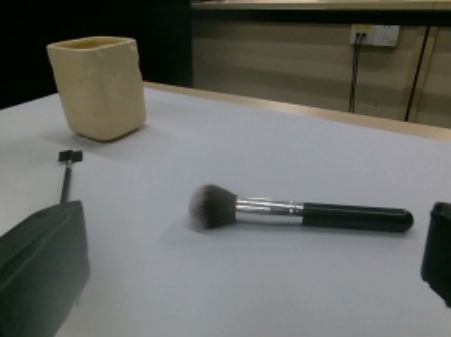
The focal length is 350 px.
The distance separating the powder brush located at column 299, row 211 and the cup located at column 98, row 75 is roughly 26.6 centimetres.
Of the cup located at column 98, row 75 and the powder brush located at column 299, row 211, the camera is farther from the cup.
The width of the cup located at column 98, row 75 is 10.0 centimetres.
